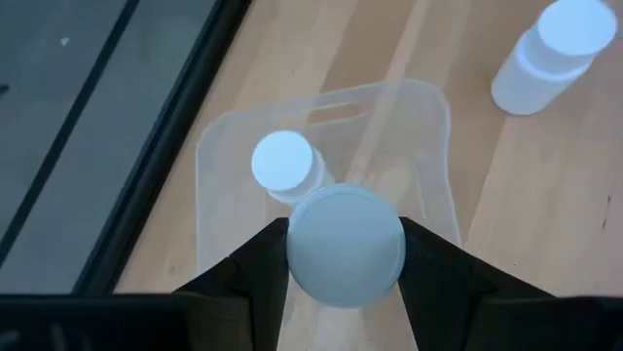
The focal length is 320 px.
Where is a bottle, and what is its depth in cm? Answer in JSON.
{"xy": [571, 32], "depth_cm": 16.4}
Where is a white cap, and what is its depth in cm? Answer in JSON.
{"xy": [345, 247], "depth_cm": 9.7}
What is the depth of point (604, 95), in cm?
21.4
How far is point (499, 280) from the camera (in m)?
0.063
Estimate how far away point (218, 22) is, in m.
0.283
